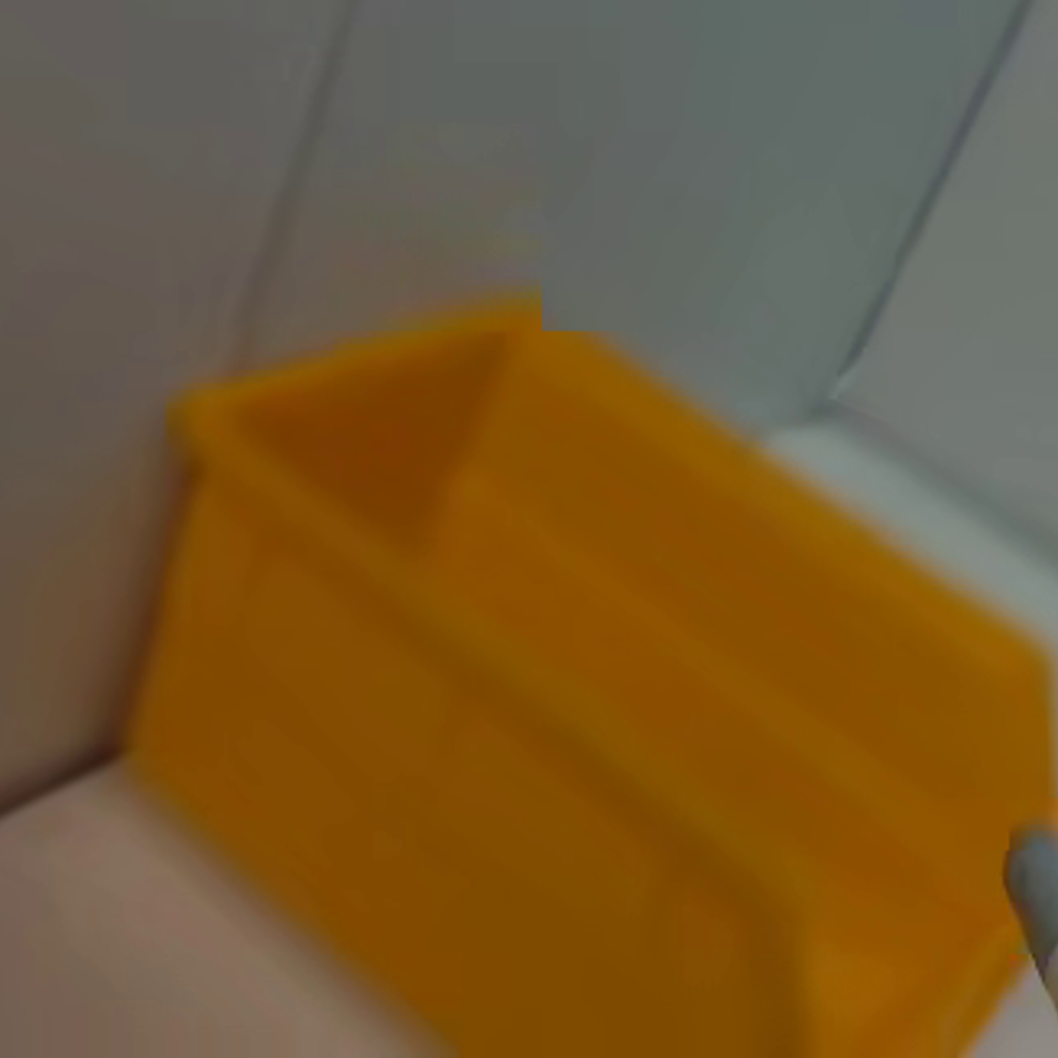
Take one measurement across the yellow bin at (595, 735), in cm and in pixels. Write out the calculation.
Real span ≈ 16.4 cm
Edge pixels: (391, 990), (761, 458)
Span in pixels = √((761 − 391)² + (990 − 458)²) = 648 px
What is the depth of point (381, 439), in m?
0.527
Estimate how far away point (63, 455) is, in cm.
43.2
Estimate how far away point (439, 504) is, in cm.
57.5
